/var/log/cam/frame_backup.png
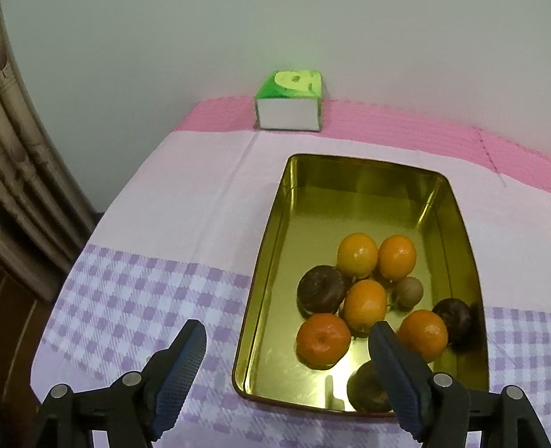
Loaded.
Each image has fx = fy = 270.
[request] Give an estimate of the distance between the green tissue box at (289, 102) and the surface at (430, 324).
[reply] Close to 33.6 centimeters.
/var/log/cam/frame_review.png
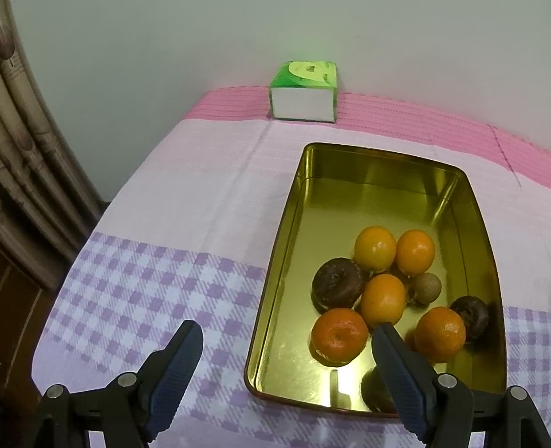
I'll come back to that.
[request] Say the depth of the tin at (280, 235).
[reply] 20.0 centimeters.
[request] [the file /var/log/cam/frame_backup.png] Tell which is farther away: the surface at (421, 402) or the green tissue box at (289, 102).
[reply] The green tissue box at (289, 102), I'd say.
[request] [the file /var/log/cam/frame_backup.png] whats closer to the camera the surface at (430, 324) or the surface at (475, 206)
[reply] Looks like the surface at (430, 324).
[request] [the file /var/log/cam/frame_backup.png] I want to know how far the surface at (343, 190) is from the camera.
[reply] Approximately 30.6 centimeters.
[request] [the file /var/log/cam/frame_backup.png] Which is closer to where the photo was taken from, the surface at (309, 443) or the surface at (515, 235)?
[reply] The surface at (309, 443), it seems.
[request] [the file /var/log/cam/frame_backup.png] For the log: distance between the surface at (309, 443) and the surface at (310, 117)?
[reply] Just about 39.7 centimeters.
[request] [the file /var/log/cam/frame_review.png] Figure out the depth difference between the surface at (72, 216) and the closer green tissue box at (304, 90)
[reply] I'd say 47.8 centimeters.
